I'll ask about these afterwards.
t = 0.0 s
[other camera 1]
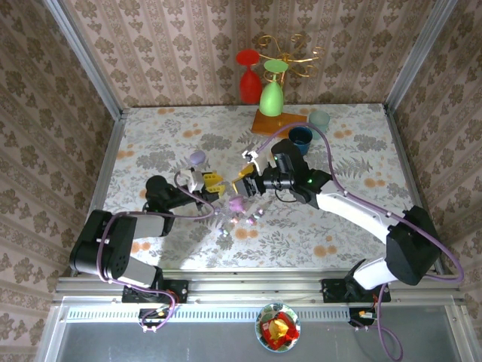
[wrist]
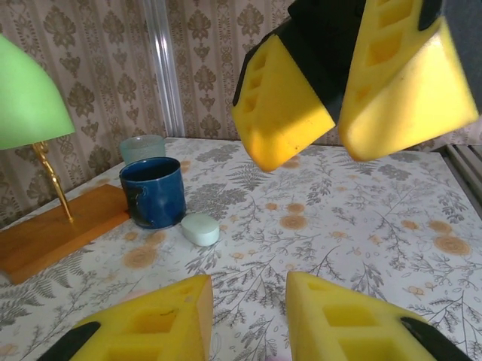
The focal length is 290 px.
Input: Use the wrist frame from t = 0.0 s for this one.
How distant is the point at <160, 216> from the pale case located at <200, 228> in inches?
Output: 2.9
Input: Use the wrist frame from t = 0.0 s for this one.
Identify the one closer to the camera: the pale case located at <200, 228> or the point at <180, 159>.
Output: pale case located at <200, 228>
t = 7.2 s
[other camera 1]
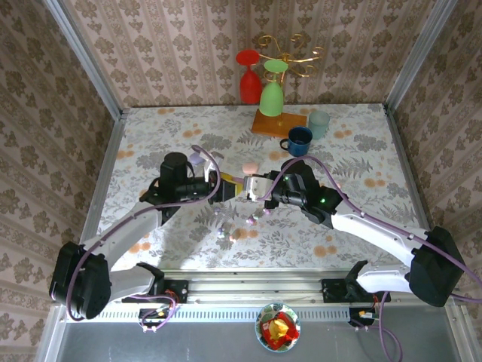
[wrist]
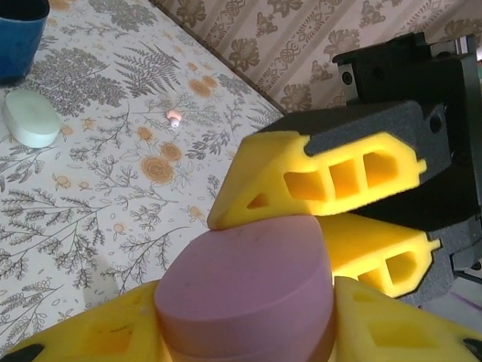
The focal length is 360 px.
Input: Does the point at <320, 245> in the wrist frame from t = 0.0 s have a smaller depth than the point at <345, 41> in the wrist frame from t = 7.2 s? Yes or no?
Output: yes
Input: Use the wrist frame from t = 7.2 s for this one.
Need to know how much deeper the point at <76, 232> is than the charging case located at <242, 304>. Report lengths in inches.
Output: 9.8
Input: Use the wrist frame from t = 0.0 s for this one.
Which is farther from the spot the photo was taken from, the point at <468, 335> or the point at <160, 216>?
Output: point at <160, 216>
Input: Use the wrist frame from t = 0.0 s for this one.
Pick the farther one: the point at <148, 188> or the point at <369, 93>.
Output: point at <148, 188>
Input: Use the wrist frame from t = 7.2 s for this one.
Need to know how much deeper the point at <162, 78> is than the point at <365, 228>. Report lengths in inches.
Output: 16.1
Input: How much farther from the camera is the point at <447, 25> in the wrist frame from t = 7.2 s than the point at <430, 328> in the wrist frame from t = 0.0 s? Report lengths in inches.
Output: 20.7
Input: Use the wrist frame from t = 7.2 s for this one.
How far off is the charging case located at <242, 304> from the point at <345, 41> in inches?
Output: 26.5
